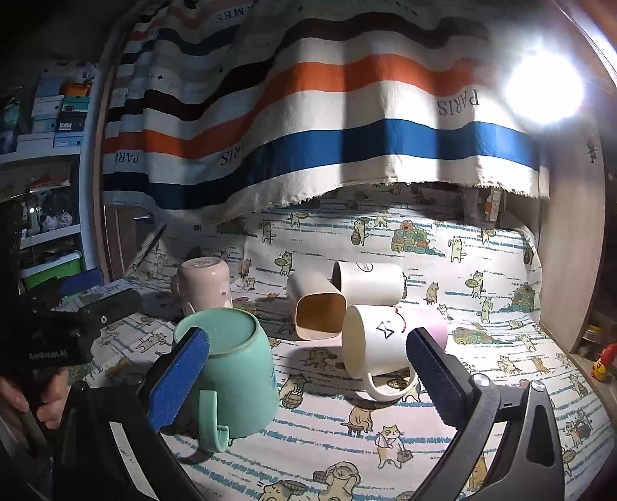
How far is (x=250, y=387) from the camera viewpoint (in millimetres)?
151

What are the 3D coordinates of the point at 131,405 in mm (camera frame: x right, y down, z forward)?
(-57, 46, 49)

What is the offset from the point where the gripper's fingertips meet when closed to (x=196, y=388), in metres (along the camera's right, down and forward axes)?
(-0.082, 0.056, 0.010)

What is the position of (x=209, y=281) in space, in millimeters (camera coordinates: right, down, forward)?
(-137, 29, 306)

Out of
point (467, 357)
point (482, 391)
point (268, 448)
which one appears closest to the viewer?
point (482, 391)

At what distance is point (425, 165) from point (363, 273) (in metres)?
0.234

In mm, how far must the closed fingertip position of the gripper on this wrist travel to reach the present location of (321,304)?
241

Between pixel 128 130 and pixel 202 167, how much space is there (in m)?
0.412

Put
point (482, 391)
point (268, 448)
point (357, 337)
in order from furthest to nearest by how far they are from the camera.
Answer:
point (357, 337), point (268, 448), point (482, 391)

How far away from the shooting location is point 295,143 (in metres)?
0.347

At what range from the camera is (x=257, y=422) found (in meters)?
0.159

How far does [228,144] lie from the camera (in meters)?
0.467

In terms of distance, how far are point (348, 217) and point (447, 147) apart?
10.08 inches

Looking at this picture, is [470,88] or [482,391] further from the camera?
[470,88]

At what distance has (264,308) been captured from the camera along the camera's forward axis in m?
0.394

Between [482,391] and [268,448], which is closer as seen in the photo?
[482,391]

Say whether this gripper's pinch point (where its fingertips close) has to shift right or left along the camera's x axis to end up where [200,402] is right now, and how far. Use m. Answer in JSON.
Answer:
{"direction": "left", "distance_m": 0.074}

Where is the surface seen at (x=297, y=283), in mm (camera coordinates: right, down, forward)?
(-15, 33, 334)

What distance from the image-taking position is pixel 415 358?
97 mm

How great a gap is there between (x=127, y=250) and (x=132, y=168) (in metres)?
0.824

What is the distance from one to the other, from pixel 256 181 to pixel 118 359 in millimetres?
351

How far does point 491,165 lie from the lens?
0.945 ft

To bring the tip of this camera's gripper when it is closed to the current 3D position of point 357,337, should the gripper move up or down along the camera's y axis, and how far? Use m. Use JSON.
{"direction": "down", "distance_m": 0.040}

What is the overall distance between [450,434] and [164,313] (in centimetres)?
44.0

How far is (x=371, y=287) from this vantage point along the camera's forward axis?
0.361 meters

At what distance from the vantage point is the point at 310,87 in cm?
32.4

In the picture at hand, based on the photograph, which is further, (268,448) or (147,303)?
(147,303)
